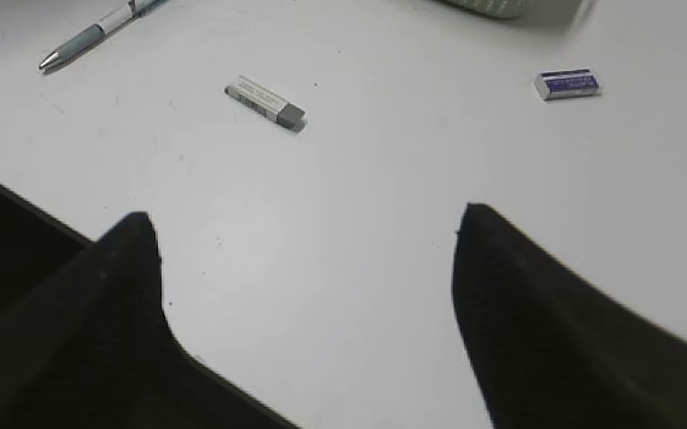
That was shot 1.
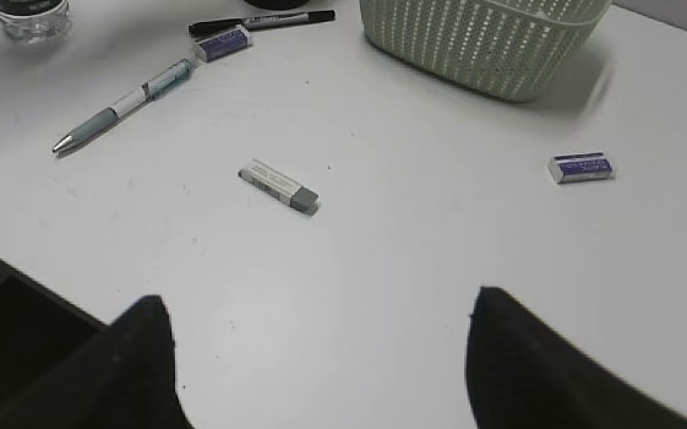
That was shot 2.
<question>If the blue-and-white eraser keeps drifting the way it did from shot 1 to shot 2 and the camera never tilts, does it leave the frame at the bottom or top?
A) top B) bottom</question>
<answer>B)</answer>
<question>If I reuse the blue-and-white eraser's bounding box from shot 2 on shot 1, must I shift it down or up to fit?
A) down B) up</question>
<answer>B)</answer>
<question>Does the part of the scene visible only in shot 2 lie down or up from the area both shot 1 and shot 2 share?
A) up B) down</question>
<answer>A)</answer>
